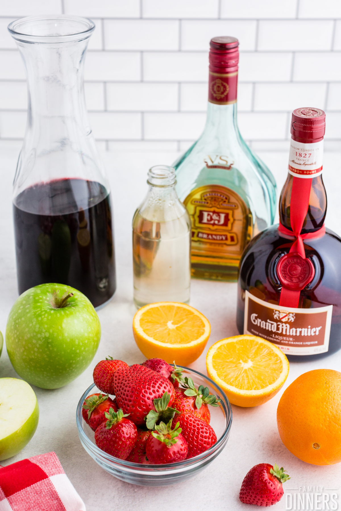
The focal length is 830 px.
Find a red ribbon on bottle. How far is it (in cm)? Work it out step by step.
Location: (296, 256)
Edge pixels: (291, 306), (302, 178)
Apparent span = √((302 - 291)² + (306 - 178)²) = 128 px
Actual span ≈ 11.3 cm
Distance = focal length · actual span / apparent span = 830 · 11.3 / 128 = 73.3 cm
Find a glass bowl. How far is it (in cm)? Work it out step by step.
Location: (166, 468)
Edge pixels: (96, 462), (229, 425)
Apparent span = √((229 - 96)² + (462 - 425)²) = 138 px
Actual span ≈ 10.3 cm
Distance = focal length · actual span / apparent span = 830 · 10.3 / 138 = 61.9 cm
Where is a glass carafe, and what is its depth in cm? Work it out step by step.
Location: (61, 166)
Edge pixels: (49, 17), (94, 305)
Apparent span = √((94 - 49)² + (305 - 17)²) = 291 px
Actual span ≈ 27.3 cm
Distance = focal length · actual span / apparent span = 830 · 27.3 / 291 = 77.9 cm
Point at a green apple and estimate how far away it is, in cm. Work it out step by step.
Location: (51, 334)
Edge pixels: (41, 388), (62, 284)
Apparent span = √((62 - 41)² + (388 - 284)²) = 106 px
Actual span ≈ 8.9 cm
Distance = focal length · actual span / apparent span = 830 · 8.9 / 106 = 69.7 cm
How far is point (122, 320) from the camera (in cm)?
82.2
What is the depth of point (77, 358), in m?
0.700
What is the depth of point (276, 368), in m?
0.701
